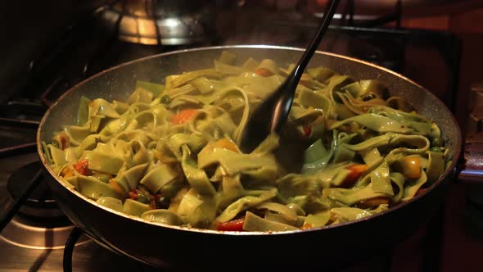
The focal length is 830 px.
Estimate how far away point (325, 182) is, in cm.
58.9
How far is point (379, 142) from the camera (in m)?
0.612
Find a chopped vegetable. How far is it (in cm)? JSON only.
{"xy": [232, 225], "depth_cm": 54.0}
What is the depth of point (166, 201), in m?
0.579
